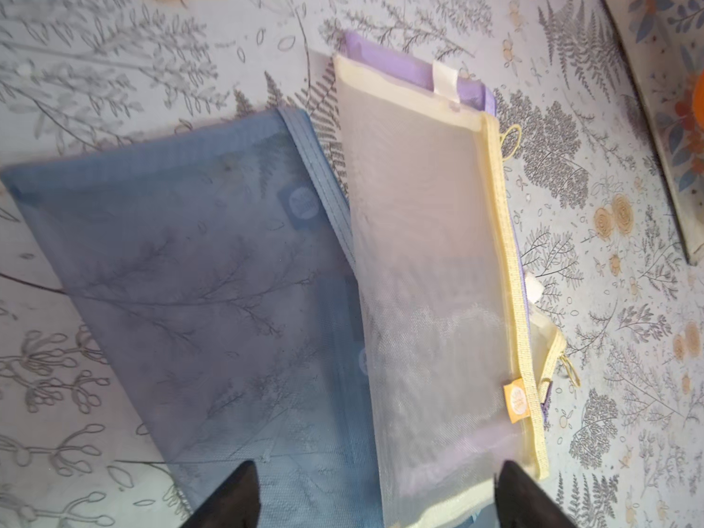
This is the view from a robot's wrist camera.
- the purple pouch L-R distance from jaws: Right 0.011 metres
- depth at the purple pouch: 0.199 metres
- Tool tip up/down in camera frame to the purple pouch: Up
